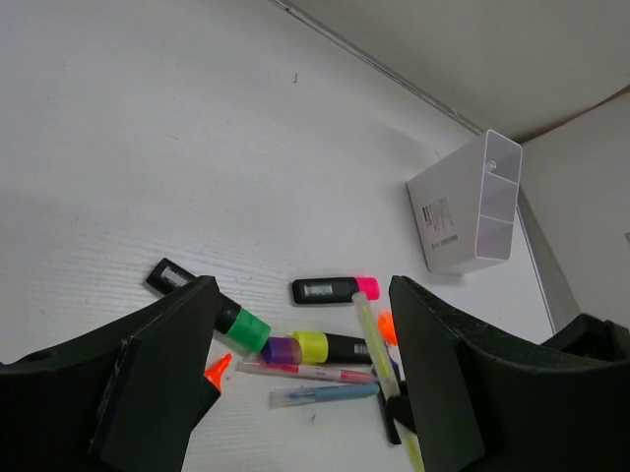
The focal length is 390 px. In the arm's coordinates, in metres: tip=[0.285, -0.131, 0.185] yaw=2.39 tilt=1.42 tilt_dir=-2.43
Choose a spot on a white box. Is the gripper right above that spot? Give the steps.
White box: pixel (465, 196)
Spot straight below the gripper: (160, 359)
Error right in the image ≈ 0.304 m
Error up in the image ≈ 0.221 m
Image right, in the arm's axes = (cos(yaw), sin(yaw)) = (cos(2.39), sin(2.39)) = (-0.731, 0.683)
Image up, in the arm's axes = (-sin(yaw), cos(yaw)) = (-0.683, -0.731)
Move = error right × image right + error up × image up = 0.304 × (-0.731, 0.683) + 0.221 × (-0.683, -0.731) = (-0.373, 0.046) m
Target = tip + move = (0.285, -0.131) + (-0.373, 0.046) = (-0.088, -0.085) m
Distance to move = √((-0.373)² + 0.046²) = 0.376 m
Lined up (within 0.02 m)? 0.376 ≥ 0.02, so no
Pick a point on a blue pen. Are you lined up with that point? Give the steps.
Blue pen: pixel (289, 397)
Spot straight below the gripper: (160, 359)
Error right in the image ≈ 0.110 m
Error up in the image ≈ -0.018 m
Image right, in the arm's axes = (cos(yaw), sin(yaw)) = (cos(2.39), sin(2.39)) = (-0.731, 0.683)
Image up, in the arm's axes = (-sin(yaw), cos(yaw)) = (-0.683, -0.731)
Move = error right × image right + error up × image up = 0.110 × (-0.731, 0.683) + (-0.018) × (-0.683, -0.731) = (-0.068, 0.088) m
Target = tip + move = (0.285, -0.131) + (-0.068, 0.088) = (0.217, -0.043) m
Distance to move = √((-0.068)² + 0.088²) = 0.111 m
Lined up (within 0.02 m)? 0.111 ≥ 0.02, so no
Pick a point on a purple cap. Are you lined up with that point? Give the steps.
Purple cap: pixel (279, 349)
Spot straight below the gripper: (160, 359)
Error right in the image ≈ 0.088 m
Error up in the image ≈ 0.017 m
Image right, in the arm's axes = (cos(yaw), sin(yaw)) = (cos(2.39), sin(2.39)) = (-0.731, 0.683)
Image up, in the arm's axes = (-sin(yaw), cos(yaw)) = (-0.683, -0.731)
Move = error right × image right + error up × image up = 0.088 × (-0.731, 0.683) + 0.017 × (-0.683, -0.731) = (-0.076, 0.048) m
Target = tip + move = (0.285, -0.131) + (-0.076, 0.048) = (0.209, -0.083) m
Distance to move = √((-0.076)² + 0.048²) = 0.090 m
Lined up (within 0.02 m)? 0.090 ≥ 0.02, so no
